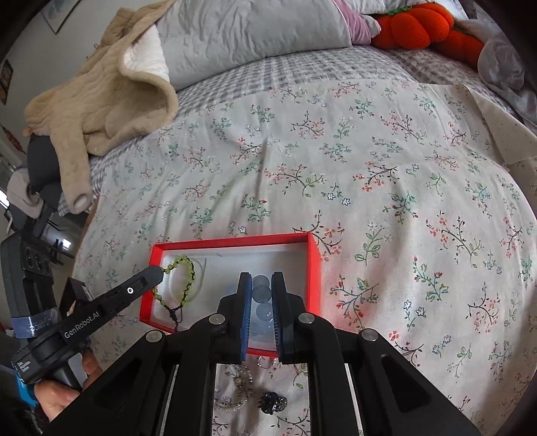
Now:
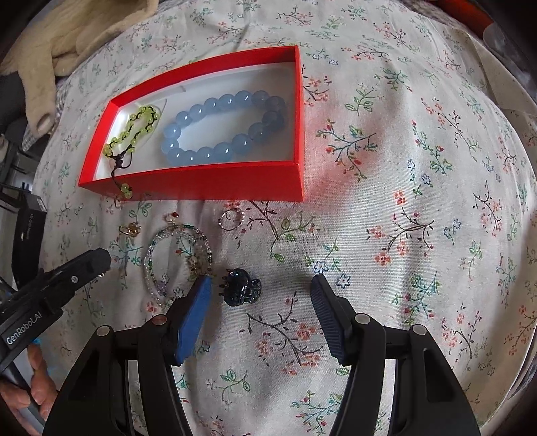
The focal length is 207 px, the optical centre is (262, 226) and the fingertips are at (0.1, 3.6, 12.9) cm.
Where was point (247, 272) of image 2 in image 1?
[277, 394]
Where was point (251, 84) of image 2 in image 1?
[274, 266]
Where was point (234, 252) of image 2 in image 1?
[268, 380]
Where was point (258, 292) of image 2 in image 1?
[285, 404]
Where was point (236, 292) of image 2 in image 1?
[269, 407]
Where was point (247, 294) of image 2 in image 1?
[277, 407]
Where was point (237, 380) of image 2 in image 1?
out of view
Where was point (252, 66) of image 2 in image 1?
[273, 246]
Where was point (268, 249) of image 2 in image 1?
[291, 380]
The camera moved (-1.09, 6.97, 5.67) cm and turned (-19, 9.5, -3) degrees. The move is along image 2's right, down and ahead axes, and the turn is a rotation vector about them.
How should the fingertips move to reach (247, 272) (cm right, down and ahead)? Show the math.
Same point in image 1: (277, 394)
Lens distortion: too large to triangulate
Estimated depth ≈ 13.1 cm
Right of the camera = (x - centre x) · depth / focal length = (247 - 262) · 13.1 / 207 = -0.9 cm
Down from the camera = (y - centre y) · depth / focal length = (272 - 226) · 13.1 / 207 = 2.9 cm
From the fingertips = (right, down, depth) - fingertips = (-0.9, 2.9, 13.1) - (0.1, 3.6, 12.9) = (-1.0, -0.7, 0.2) cm
Would closing now pinch that exact spot? yes
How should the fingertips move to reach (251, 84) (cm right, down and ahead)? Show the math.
Same point in image 1: (274, 266)
Lens distortion: too large to triangulate
Estimated depth ≈ 11.2 cm
Right of the camera ≈ -0.7 cm
Down from the camera ≈ -9.3 cm
From the fingertips = (right, down, depth) - fingertips = (-0.7, -9.3, 11.2) - (0.1, 3.6, 12.9) = (-0.8, -12.9, -1.7) cm
Would closing now pinch that exact spot? no
